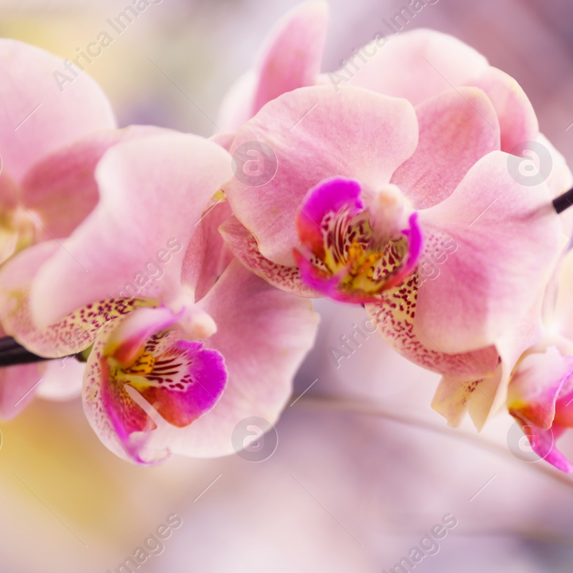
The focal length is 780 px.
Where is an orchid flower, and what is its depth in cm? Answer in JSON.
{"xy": [395, 189], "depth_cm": 18.3}
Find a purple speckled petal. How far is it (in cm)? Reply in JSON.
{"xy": [158, 391], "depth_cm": 18.2}
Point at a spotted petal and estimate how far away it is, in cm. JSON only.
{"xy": [133, 224], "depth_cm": 16.4}
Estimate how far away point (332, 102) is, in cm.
18.2
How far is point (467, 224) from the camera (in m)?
0.192
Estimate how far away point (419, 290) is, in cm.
19.8
